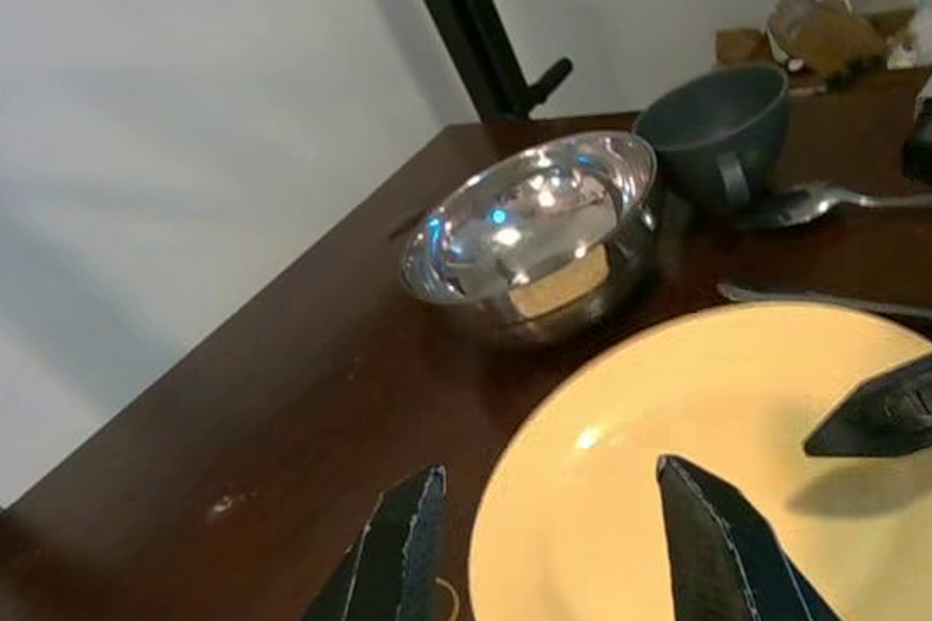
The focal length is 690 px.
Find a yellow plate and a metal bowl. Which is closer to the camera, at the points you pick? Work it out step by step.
Yellow plate: at (907, 542), depth ≈ 22.9 cm
Metal bowl: at (542, 242), depth ≈ 43.7 cm
Compare the depths: 22.9 < 43.7
Answer: yellow plate
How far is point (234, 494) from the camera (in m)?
0.447
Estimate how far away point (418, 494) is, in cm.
9.5
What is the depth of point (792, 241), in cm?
38.6
